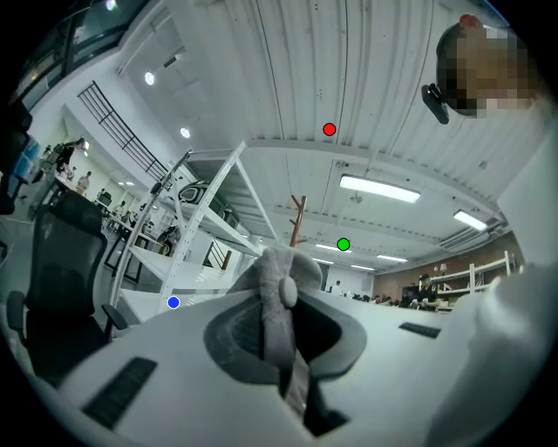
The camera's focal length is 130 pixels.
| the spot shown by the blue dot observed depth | 0.49 m. |
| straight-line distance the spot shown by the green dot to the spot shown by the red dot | 3.91 m. |
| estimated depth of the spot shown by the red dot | 1.30 m. |
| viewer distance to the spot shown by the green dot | 4.31 m. |
